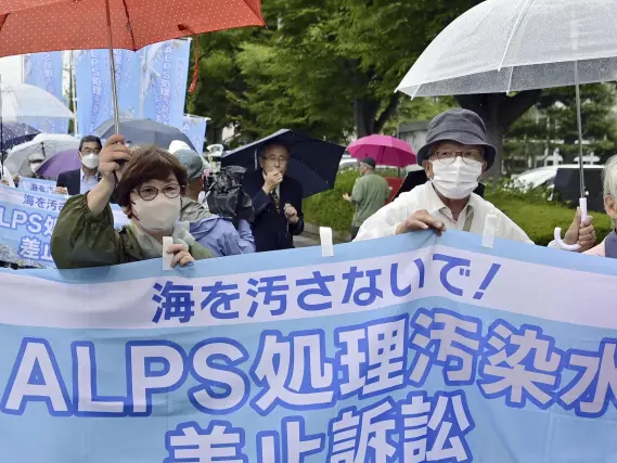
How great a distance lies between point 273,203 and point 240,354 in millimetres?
3374

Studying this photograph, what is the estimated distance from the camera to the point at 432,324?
3131mm

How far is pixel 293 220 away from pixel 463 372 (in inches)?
138

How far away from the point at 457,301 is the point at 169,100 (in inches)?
598

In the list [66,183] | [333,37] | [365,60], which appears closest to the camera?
[66,183]

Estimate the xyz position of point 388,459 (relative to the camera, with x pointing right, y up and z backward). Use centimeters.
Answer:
(26, -75, -311)

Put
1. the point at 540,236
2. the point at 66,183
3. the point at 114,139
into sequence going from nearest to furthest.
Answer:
1. the point at 114,139
2. the point at 66,183
3. the point at 540,236

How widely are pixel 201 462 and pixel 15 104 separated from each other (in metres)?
9.56

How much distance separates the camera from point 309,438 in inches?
120

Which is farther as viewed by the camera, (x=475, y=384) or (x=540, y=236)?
(x=540, y=236)

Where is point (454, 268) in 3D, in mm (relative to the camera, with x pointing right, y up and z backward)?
(483, -122, -3128)

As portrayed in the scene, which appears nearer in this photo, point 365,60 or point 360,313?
point 360,313

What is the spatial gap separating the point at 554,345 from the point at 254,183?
11.6ft

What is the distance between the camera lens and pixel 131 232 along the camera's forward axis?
122 inches

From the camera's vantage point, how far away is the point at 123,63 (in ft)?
55.0

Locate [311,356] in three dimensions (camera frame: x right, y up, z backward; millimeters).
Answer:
(10, -409, -3068)

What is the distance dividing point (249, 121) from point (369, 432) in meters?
31.4

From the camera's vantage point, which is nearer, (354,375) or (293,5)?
(354,375)

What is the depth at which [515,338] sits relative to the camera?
311 centimetres

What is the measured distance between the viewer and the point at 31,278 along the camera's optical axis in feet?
9.61

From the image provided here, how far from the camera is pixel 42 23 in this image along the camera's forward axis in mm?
4117

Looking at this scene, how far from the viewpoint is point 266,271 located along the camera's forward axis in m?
3.04

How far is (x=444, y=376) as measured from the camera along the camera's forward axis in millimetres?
3130
